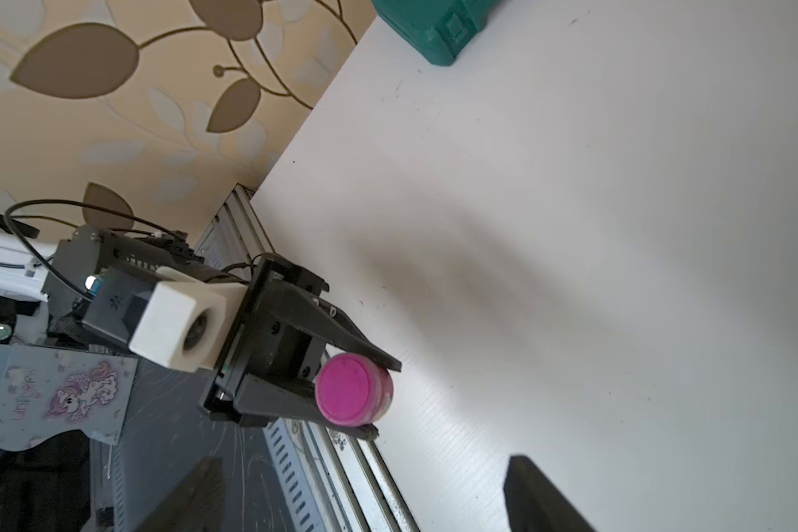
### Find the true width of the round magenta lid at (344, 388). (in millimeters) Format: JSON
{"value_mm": 32}

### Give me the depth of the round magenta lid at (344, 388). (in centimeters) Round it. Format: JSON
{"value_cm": 19}

